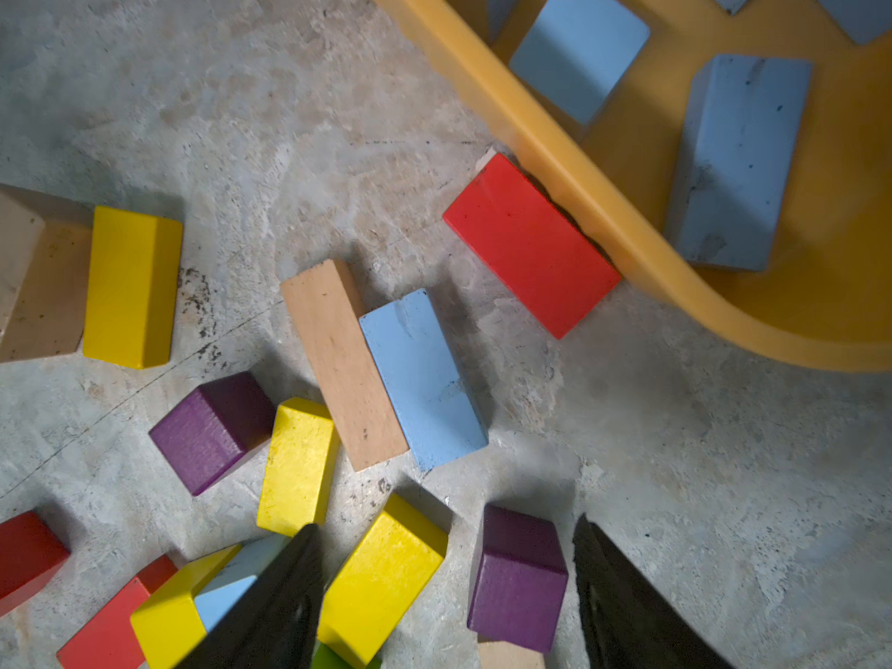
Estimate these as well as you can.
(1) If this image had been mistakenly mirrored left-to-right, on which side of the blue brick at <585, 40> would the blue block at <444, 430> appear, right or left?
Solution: right
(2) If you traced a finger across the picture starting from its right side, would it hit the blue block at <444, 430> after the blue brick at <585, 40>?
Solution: yes
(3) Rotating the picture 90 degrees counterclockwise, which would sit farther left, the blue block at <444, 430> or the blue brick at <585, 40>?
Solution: the blue brick
